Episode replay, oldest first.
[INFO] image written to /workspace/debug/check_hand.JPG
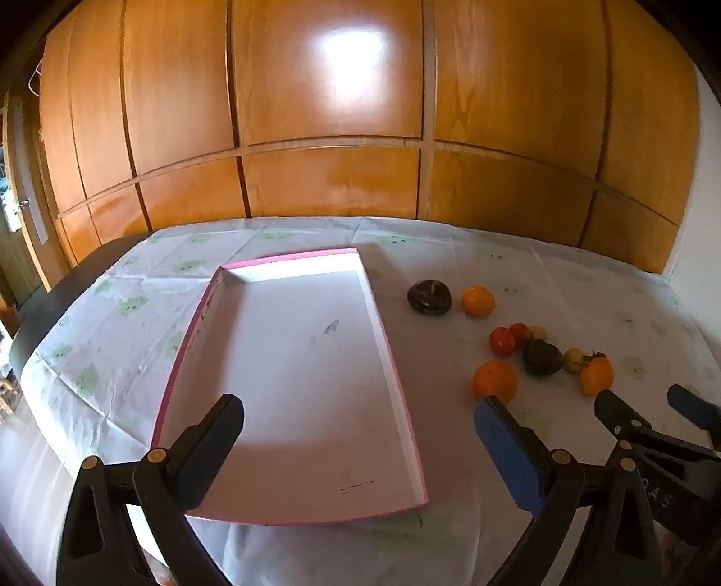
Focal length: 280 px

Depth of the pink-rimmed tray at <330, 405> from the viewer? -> 20.8 cm
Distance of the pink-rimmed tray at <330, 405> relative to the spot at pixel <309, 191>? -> 44.7 cm
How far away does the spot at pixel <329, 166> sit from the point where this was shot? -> 47.4 cm
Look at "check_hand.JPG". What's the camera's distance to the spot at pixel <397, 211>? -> 51.4 cm
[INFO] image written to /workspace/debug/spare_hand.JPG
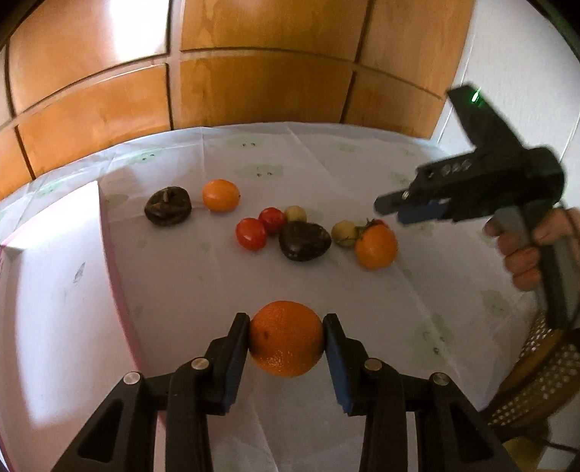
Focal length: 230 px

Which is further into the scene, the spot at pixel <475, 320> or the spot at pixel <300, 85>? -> The spot at pixel <300, 85>
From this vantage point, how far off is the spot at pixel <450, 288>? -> 21.0 cm
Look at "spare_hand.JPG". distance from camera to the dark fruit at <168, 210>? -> 19.9 cm
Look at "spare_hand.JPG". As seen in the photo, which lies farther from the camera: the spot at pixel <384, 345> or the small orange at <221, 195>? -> The small orange at <221, 195>
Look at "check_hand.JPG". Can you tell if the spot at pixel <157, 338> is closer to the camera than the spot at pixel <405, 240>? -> Yes
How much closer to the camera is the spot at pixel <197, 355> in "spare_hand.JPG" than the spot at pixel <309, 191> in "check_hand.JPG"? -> 38.1 cm
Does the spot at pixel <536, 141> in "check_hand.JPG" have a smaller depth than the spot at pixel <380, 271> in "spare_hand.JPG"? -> No
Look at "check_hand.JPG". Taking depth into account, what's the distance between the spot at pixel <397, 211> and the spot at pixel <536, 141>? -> 32.1 cm
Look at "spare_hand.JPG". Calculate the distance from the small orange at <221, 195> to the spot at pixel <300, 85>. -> 34.9 cm
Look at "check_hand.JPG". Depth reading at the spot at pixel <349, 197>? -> 51.1 cm
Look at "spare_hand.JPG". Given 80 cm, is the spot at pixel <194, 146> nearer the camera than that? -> Yes
